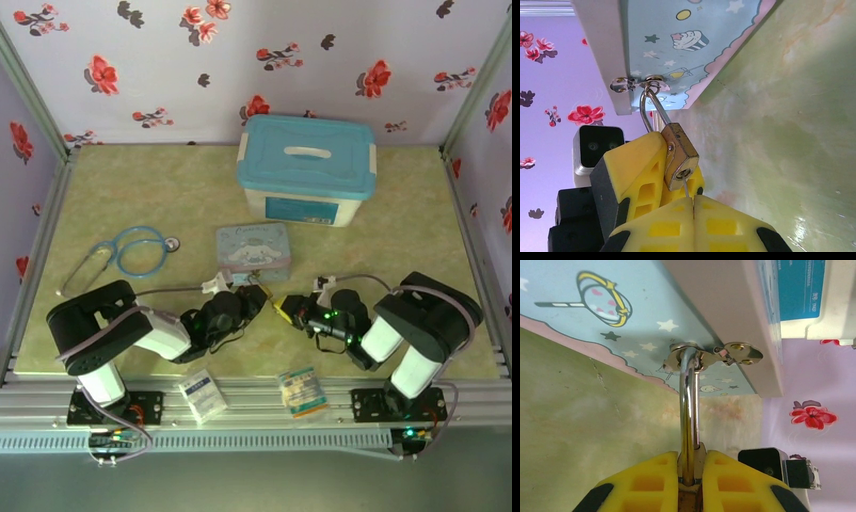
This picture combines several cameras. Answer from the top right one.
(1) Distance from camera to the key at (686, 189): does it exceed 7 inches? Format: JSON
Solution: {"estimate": false}
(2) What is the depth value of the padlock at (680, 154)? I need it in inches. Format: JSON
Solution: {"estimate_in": 4.1}
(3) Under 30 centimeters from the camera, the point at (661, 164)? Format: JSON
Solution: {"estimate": true}
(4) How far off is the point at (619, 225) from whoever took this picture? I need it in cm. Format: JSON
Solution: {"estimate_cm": 10.4}
